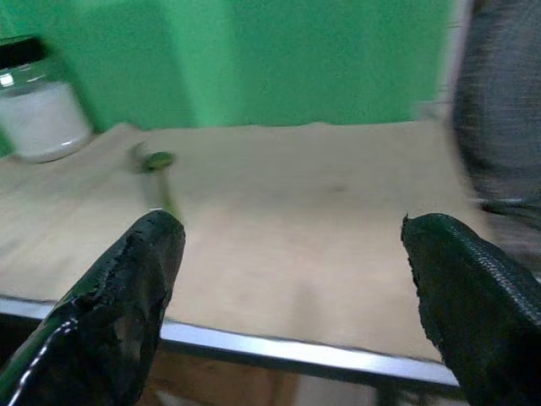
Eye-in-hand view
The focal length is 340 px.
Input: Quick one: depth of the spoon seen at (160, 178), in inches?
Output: Roughly 16.2 in from the viewpoint.
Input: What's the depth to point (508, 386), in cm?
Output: Around 6.0 cm.
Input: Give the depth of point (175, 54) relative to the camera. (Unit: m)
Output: Close to 0.465 m.
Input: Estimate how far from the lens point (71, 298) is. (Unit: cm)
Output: About 6.0 cm.
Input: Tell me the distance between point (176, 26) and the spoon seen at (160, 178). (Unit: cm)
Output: Best guess: 20.3 cm.
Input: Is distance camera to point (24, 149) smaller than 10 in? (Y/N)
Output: N
